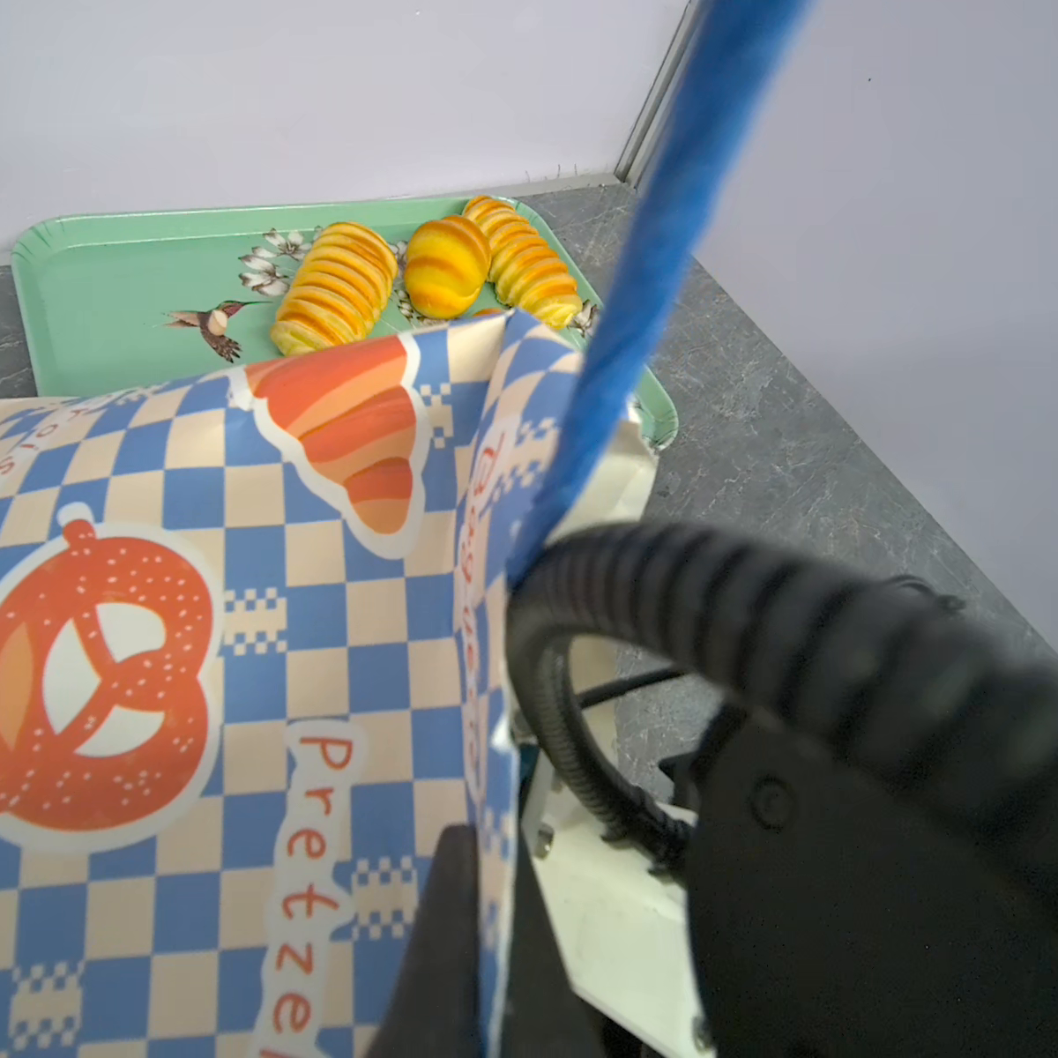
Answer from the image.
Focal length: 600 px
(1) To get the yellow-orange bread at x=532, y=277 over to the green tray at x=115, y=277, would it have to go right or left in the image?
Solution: Left.
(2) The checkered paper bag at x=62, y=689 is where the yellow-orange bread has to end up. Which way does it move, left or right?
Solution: Left.
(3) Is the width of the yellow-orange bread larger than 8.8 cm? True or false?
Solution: False.
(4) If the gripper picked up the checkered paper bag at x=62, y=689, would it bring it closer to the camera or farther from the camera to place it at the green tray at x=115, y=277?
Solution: Farther.
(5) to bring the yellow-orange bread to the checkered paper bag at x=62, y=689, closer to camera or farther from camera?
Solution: Closer.
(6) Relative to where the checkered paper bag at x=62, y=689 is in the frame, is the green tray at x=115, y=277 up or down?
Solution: Up.
